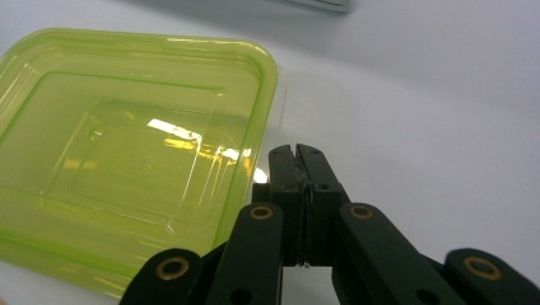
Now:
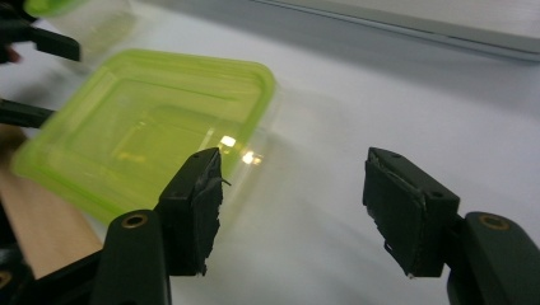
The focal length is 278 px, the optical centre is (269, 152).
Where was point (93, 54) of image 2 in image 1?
out of view
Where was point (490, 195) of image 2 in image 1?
[301, 130]
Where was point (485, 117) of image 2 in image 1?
[303, 64]
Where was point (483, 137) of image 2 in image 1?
[300, 82]
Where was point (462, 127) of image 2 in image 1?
[285, 74]
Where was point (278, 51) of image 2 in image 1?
[129, 13]
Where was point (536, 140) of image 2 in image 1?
[337, 80]
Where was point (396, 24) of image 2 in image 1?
out of view
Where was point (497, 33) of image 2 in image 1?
out of view
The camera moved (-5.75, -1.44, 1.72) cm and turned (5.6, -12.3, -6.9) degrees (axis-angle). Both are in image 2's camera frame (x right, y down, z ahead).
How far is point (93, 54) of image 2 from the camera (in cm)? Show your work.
In image 1: out of view, so can't triangulate
Estimated depth ~ 32.8 cm
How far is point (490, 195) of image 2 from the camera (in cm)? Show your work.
In image 1: (301, 130)
Lens distortion: small
Without the rotation = (301, 130) rotated by (-5.6, 12.3, 6.9) degrees = (365, 165)
Disparity in x = 365 - 490 = -125 px
Pixels from centre = 365 - 269 = 96 px
Depth = (focal length * move right - pixels from centre * move ahead) / disparity = (278 * (-5.75) - 96 * 1.72) / (-125) = (-1598.5 - 165.12) / (-125) = -1763.62 / (-125) = 14.1 cm
